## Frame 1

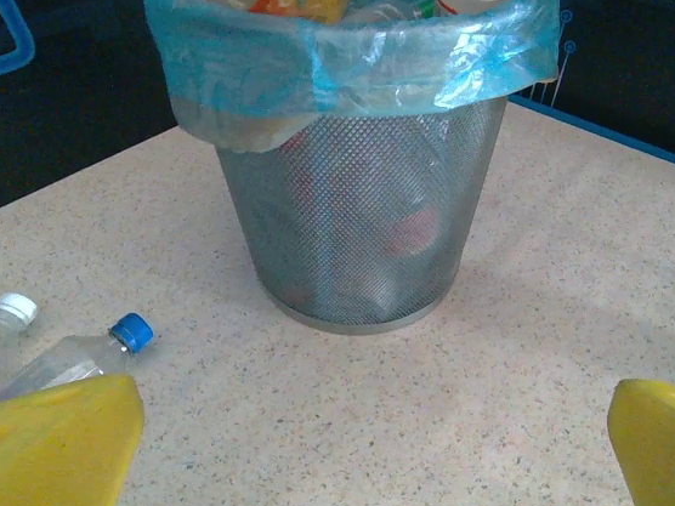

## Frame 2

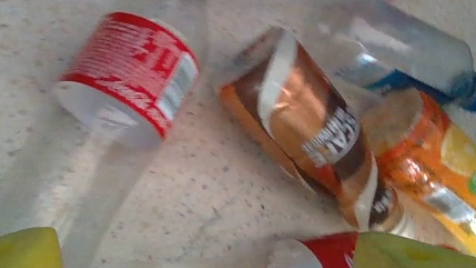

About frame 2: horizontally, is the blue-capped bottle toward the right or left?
Right

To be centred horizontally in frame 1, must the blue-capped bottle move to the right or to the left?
Right

